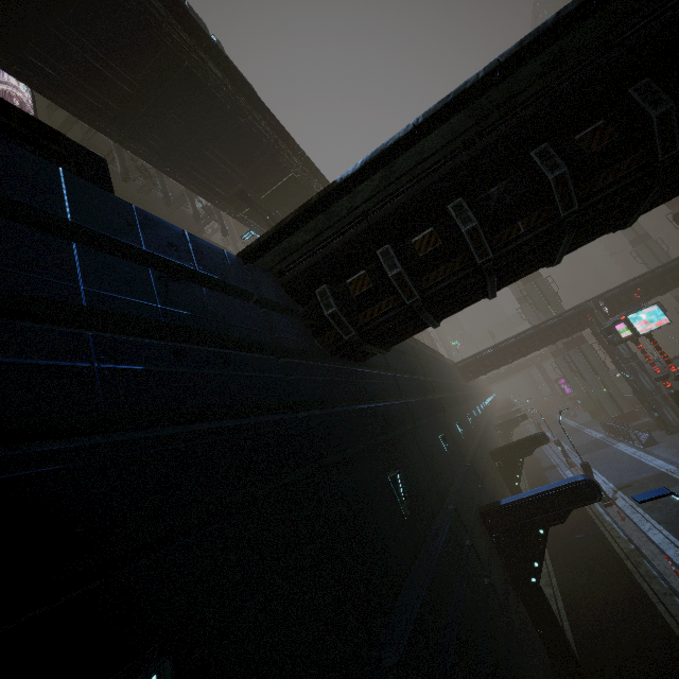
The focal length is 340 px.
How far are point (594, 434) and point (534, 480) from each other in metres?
12.8

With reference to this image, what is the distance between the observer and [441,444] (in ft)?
42.1

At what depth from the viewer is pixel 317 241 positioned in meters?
6.57

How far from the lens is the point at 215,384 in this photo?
3.76 m

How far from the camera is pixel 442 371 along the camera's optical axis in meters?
22.3

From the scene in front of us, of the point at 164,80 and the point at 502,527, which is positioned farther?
the point at 164,80

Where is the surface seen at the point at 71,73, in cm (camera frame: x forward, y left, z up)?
(1157, 913, 906)

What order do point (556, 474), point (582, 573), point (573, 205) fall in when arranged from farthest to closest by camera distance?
point (556, 474)
point (582, 573)
point (573, 205)

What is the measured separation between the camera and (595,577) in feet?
45.9

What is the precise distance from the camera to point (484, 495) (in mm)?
13820

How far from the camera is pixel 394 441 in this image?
332 inches

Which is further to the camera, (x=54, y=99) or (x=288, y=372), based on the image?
(x=54, y=99)

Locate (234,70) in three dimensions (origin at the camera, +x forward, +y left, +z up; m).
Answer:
(14.07, 4.33, 11.15)

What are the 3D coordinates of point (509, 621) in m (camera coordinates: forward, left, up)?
(8.67, -4.35, -7.19)

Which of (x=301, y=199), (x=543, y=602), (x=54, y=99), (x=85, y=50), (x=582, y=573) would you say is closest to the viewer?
(x=543, y=602)

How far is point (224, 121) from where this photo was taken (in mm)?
14977

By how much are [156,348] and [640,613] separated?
16.8 metres

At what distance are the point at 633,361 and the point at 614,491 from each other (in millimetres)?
12643

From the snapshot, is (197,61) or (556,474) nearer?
(197,61)

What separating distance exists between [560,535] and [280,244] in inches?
869

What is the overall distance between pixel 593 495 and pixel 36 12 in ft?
72.0

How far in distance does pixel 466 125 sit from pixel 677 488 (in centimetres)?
2365

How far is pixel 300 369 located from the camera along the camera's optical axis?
18.5 ft
